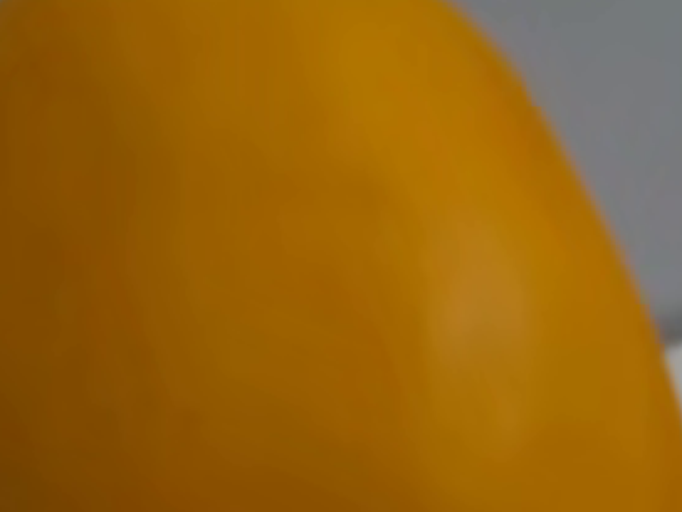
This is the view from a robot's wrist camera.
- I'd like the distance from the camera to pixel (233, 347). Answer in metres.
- 0.074 metres
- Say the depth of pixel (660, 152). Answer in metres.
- 0.604 metres
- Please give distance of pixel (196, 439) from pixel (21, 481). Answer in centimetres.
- 1.0 centimetres
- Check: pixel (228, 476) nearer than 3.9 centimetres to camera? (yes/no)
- no
